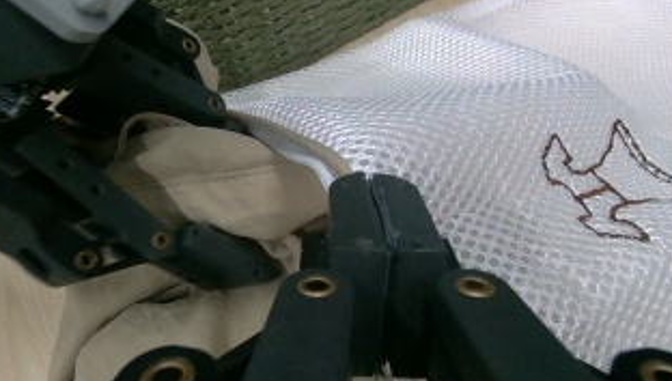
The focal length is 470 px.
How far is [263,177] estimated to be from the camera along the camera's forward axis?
0.16m

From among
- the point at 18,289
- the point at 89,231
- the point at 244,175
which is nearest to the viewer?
the point at 89,231

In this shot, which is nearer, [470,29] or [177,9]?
[177,9]

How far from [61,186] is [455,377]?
0.385 feet

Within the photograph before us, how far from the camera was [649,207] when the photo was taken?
236 millimetres

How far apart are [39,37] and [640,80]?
321 millimetres

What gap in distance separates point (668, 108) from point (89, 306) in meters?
0.32

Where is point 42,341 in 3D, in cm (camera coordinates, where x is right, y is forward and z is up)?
(-15.7, 24.7, -8.1)

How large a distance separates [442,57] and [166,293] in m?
0.21

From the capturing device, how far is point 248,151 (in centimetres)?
16.4

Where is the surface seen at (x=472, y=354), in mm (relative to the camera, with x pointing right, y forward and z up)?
(17, 59, -20)

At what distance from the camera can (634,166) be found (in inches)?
10.03

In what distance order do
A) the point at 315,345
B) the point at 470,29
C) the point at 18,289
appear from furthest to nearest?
the point at 470,29 > the point at 18,289 > the point at 315,345

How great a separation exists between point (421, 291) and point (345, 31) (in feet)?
0.85

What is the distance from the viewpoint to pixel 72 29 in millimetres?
73

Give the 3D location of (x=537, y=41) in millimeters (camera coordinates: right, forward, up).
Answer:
(134, 310, 99)

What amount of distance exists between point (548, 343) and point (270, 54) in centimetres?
25.8

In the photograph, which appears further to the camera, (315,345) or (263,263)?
(263,263)

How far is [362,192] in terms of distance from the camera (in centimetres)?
9.9

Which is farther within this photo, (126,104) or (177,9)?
(177,9)

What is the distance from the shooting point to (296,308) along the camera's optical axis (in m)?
0.07

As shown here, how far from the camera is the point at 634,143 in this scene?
10.38 inches

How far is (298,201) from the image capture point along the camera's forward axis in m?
0.17
